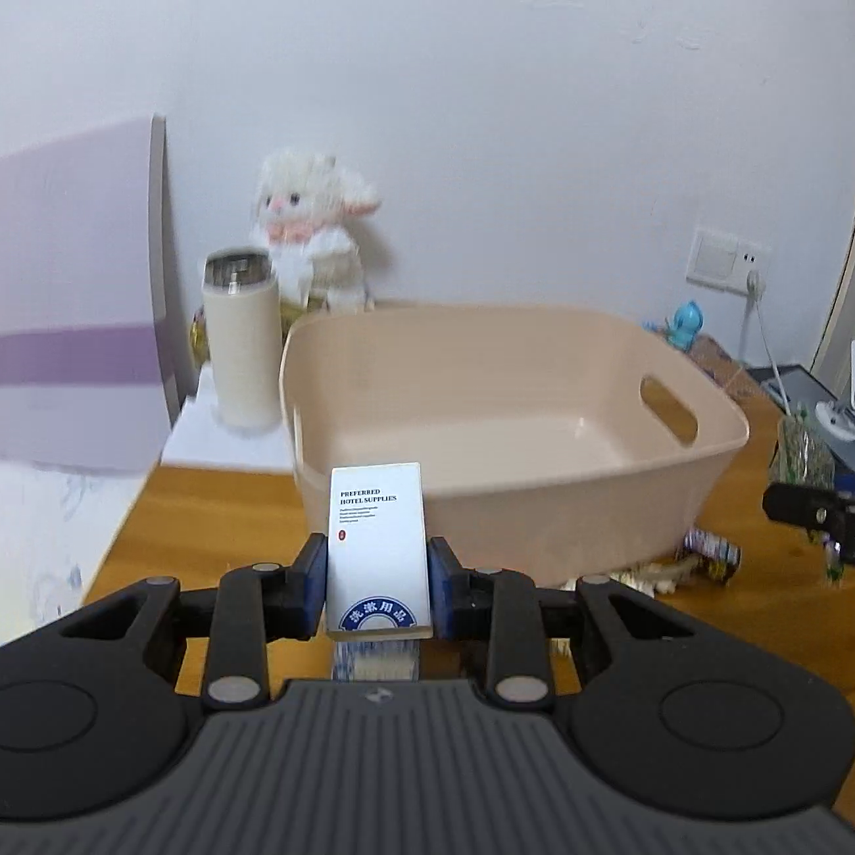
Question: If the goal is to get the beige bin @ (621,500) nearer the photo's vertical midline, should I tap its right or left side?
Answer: right

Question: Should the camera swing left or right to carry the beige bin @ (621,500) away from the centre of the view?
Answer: left

